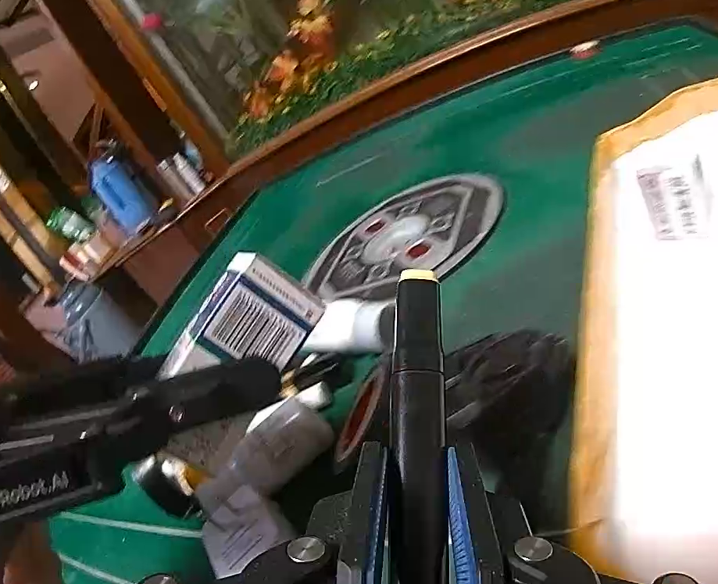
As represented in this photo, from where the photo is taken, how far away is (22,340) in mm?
2893

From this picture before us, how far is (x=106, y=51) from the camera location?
1453 millimetres

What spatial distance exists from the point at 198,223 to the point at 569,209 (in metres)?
1.580

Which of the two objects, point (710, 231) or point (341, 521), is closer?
point (341, 521)

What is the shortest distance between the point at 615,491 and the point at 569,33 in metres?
1.287

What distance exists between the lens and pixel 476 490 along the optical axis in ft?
0.298

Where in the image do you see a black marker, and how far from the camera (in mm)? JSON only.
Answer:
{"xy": [416, 459], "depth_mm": 112}

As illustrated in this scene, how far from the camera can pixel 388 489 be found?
0.370 ft

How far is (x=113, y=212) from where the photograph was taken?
1.742 meters

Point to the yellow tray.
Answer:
(593, 381)

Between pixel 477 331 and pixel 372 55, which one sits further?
pixel 372 55

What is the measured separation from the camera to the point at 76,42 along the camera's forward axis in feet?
4.537

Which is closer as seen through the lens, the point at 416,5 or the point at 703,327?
the point at 703,327

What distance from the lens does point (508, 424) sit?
167 mm

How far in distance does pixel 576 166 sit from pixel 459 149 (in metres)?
0.176

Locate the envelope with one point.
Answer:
(582,428)

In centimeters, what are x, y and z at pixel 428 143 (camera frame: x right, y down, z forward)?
(8.1, -18.3, 56.4)

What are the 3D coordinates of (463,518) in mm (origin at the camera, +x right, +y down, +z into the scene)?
(20, 44, 84)

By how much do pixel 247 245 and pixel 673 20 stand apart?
0.715 meters

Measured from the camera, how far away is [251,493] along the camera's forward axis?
8.27 inches
